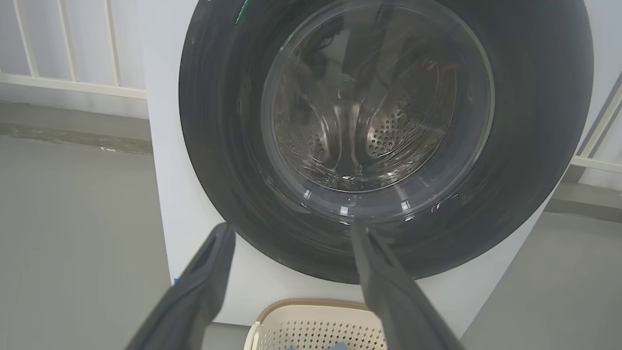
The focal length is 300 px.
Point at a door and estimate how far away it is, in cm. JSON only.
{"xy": [529, 147], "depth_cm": 35.1}
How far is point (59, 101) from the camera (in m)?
1.271
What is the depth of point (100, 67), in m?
1.150
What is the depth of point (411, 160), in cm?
45.2
